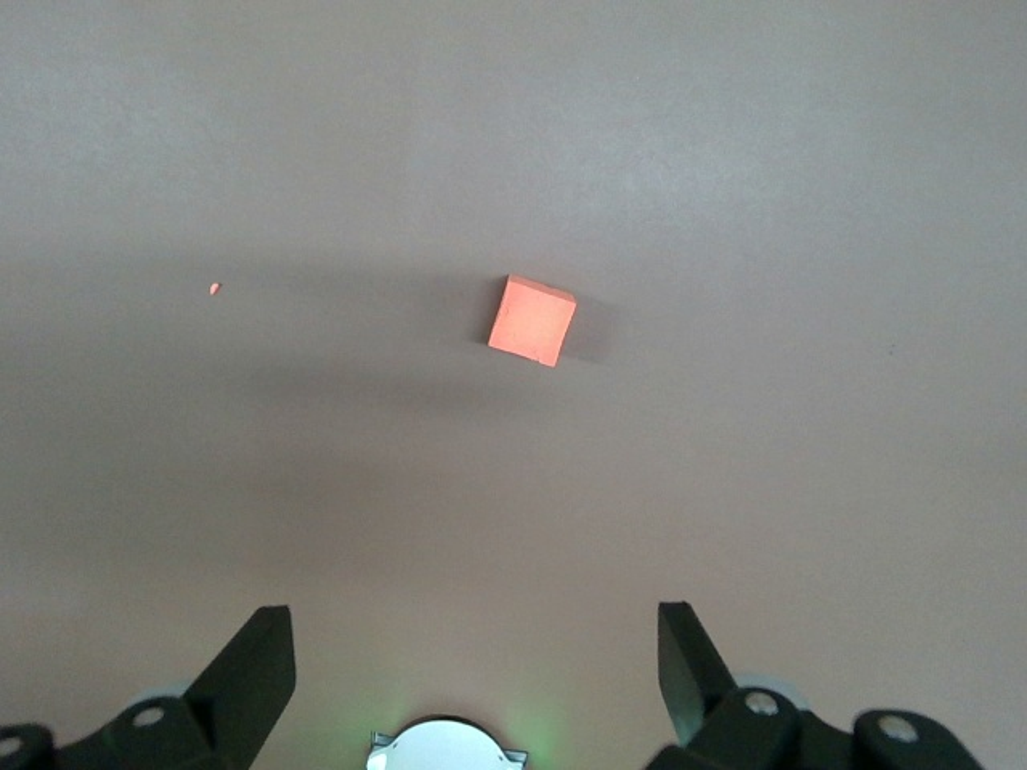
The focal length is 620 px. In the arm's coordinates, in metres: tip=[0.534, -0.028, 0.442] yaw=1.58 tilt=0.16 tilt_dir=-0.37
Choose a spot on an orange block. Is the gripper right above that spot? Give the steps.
Orange block: pixel (533, 320)
Spot straight below the gripper: (527, 337)
Error right in the image ≈ 0.005 m
Error up in the image ≈ 0.016 m
Image right, in the arm's axes = (cos(yaw), sin(yaw)) = (cos(1.58), sin(1.58)) = (-0.009, 1.000)
Image up, in the arm's axes = (-sin(yaw), cos(yaw)) = (-1.000, -0.009)
Move = error right × image right + error up × image up = 0.005 × (-0.009, 1.000) + 0.016 × (-1.000, -0.009) = (-0.016, 0.005) m
New position = tip + move = (0.534, -0.028) + (-0.016, 0.005) = (0.518, -0.023) m
Length of the move = √((-0.016)² + 0.005²) = 0.017 m
Lined up (within 0.02 m)? 0.017 < 0.02, so yes
